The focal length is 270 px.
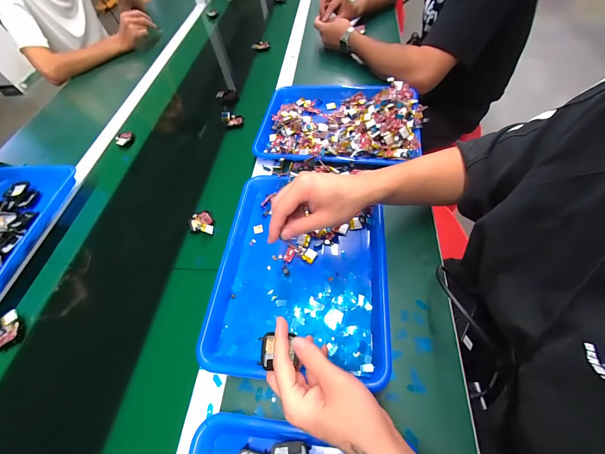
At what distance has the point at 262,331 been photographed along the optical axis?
37.6 centimetres

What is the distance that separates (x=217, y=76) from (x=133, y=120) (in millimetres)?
433

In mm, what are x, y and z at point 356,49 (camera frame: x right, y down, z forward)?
(139, -461, 693)

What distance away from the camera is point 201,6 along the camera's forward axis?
38.32 inches

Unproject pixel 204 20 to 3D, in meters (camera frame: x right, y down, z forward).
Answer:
(-0.379, -0.797, 1.031)

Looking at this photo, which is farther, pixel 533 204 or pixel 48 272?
pixel 48 272

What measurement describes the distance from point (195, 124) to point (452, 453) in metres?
1.483

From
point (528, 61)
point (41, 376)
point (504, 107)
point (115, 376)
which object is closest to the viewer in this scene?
point (41, 376)

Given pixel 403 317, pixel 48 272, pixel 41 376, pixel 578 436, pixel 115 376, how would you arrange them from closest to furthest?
pixel 578 436, pixel 403 317, pixel 48 272, pixel 41 376, pixel 115 376

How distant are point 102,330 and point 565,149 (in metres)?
1.130

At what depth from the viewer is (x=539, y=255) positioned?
0.284 metres

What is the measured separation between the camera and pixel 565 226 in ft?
0.850

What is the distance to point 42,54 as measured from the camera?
0.812 m

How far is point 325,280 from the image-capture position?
40.8 centimetres

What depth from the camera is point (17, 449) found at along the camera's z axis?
0.609 metres

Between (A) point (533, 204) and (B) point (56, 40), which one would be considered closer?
(A) point (533, 204)

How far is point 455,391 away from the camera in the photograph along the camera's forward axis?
0.323 m

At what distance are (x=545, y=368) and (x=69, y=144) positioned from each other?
1.540m

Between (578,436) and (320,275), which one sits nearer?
(578,436)

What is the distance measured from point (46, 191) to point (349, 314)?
2.160 ft

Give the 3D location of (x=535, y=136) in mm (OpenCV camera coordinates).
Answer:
(256, -99, 293)

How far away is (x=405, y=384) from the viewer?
331mm

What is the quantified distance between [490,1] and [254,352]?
0.776m
